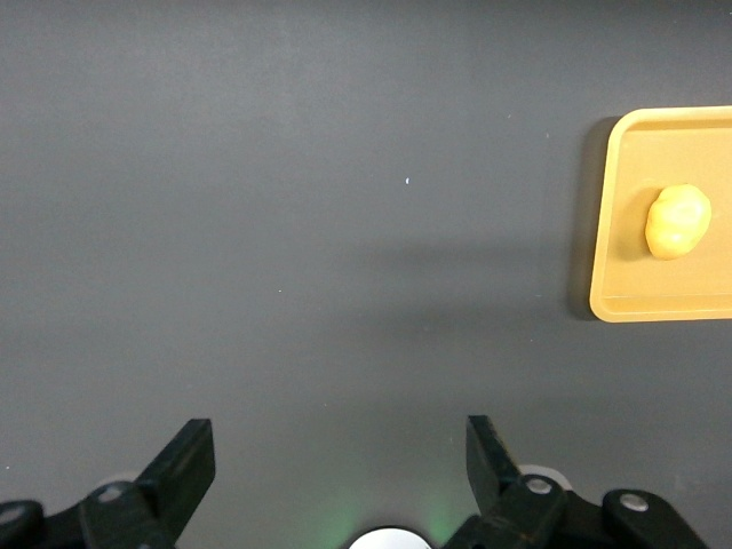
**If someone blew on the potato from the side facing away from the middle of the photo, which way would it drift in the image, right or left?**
left

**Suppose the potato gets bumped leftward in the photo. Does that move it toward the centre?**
yes

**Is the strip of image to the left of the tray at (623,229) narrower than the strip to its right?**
no

